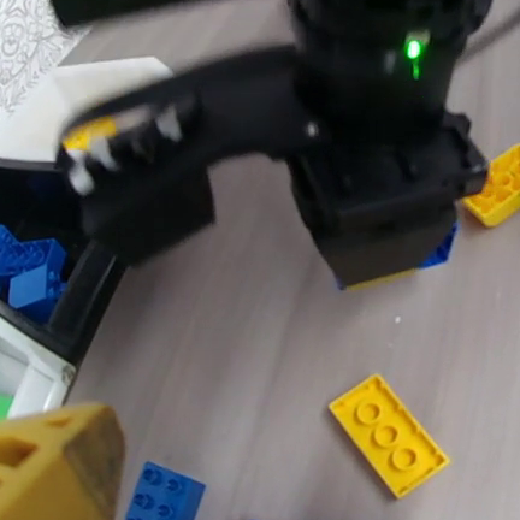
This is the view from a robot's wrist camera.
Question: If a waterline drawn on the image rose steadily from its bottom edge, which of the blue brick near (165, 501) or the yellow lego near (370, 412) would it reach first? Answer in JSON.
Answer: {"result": "the blue brick"}

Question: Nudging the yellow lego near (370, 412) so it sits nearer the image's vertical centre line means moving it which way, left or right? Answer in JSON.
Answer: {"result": "left"}

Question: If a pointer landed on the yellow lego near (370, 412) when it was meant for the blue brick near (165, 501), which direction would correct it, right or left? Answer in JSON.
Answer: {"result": "left"}

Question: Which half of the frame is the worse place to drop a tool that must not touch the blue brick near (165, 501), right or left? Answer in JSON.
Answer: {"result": "left"}

